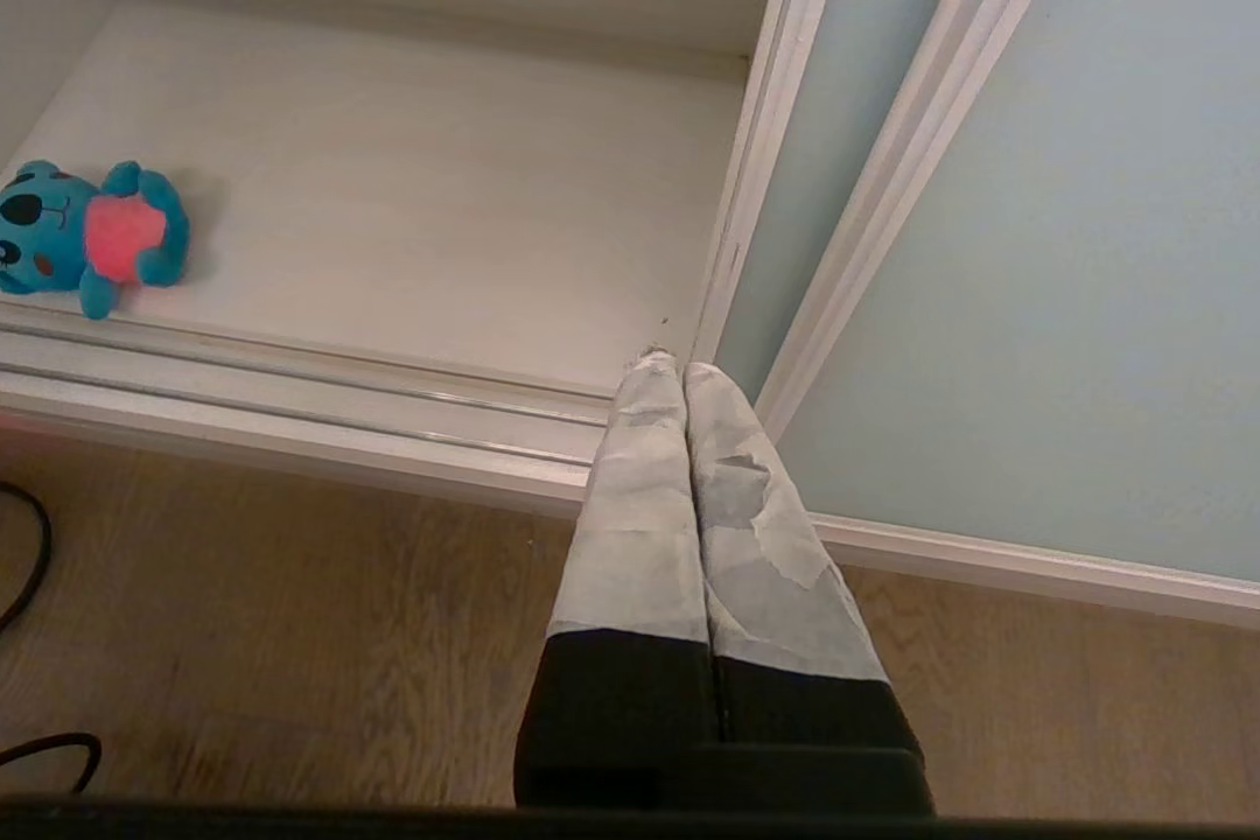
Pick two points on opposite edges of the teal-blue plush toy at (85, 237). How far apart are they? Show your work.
Physical span ≈ 12.1 cm
Endpoints: (84, 313), (86, 181)
Span in the image = √((86 - 84)² + (313 - 181)²) = 132 px
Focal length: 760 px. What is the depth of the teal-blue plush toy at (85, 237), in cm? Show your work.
Depth = focal length × physical span / span in the image = 760 × 12.1 / 132 = 69.7 cm
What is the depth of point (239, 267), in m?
0.740
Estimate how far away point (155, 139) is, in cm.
80.3
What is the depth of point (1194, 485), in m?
0.518
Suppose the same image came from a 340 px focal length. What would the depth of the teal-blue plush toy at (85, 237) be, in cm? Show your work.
Depth = focal length × physical span / span in the image = 340 × 12.1 / 132 = 31.2 cm
